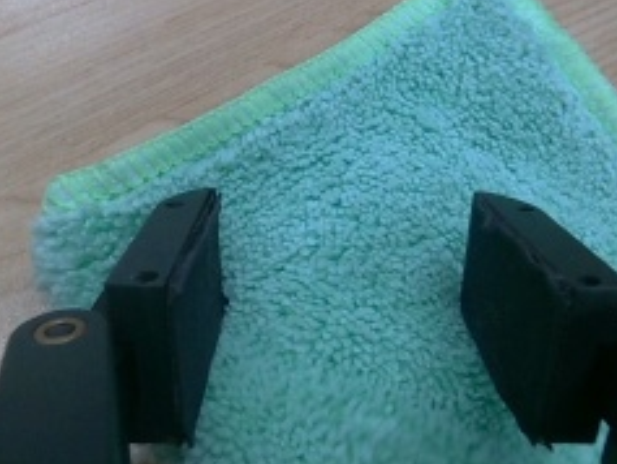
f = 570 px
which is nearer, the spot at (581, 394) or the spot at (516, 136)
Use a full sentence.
Of the spot at (581, 394) and the spot at (516, 136), the shallower in depth is the spot at (581, 394).
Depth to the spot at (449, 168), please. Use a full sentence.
The spot at (449, 168) lies at roughly 11.7 cm from the camera.
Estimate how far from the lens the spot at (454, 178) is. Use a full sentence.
Relative to the camera, the spot at (454, 178) sits at a depth of 11.6 cm.
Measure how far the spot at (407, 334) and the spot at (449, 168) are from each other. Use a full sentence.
Taking depth into account, the spot at (407, 334) and the spot at (449, 168) are 3.8 cm apart.
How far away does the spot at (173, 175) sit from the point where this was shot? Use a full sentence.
The image puts the spot at (173, 175) at a depth of 10.6 cm.
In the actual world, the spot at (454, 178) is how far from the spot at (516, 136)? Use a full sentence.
The 3D distance between the spot at (454, 178) and the spot at (516, 136) comes to 2.0 cm.
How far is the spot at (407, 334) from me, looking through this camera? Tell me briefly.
The depth of the spot at (407, 334) is 9.9 cm.
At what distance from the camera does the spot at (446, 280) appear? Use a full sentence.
The distance from the camera to the spot at (446, 280) is 10.4 cm.
